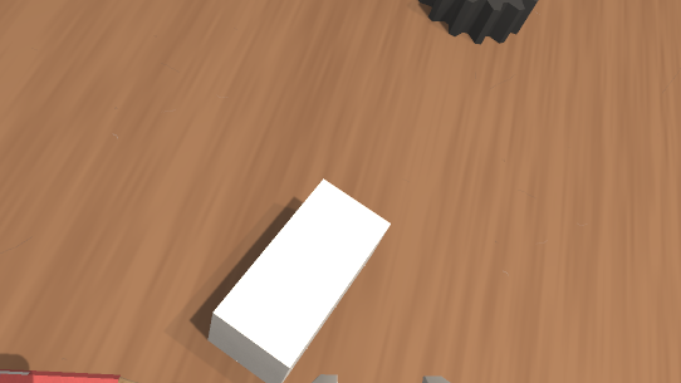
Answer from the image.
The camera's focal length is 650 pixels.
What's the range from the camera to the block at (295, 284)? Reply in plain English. Roughly 21.2 centimetres.
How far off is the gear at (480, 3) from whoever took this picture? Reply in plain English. Roughly 32.2 centimetres.
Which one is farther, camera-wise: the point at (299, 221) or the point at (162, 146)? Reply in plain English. The point at (162, 146), I'd say.
